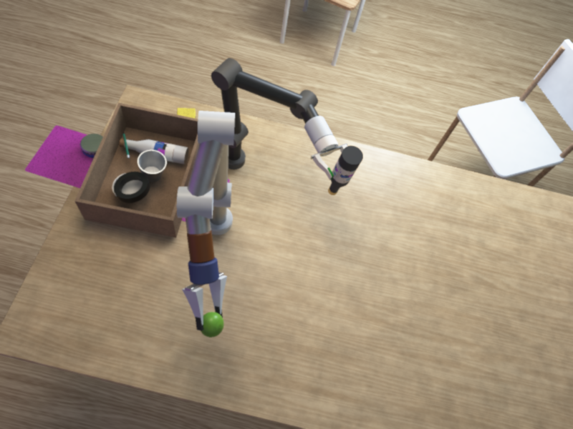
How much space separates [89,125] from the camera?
2.667 m

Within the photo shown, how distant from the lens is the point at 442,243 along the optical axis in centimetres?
165.3

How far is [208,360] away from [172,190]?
58.6 centimetres

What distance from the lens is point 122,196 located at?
4.962 ft

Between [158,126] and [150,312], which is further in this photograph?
[158,126]

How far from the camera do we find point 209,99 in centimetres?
286.4

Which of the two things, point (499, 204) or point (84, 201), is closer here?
point (84, 201)

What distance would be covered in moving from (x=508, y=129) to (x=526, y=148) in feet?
0.423

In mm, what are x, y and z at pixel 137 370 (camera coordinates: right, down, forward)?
(-418, 438, 1332)

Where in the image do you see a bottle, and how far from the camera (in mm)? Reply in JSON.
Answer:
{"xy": [162, 147], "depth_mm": 1623}

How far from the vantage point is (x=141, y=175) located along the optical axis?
1.555 metres

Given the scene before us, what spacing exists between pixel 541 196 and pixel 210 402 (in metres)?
1.408

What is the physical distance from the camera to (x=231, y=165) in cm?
166.4

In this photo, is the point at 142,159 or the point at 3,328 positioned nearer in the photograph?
the point at 3,328

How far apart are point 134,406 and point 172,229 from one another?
97.4cm

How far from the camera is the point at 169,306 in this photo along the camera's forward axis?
1429 mm

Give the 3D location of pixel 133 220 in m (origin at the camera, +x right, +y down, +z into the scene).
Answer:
(-0.476, 0.019, 1.476)

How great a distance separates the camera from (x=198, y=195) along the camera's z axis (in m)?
1.089

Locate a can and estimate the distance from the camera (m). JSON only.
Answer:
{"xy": [90, 144], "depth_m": 1.624}
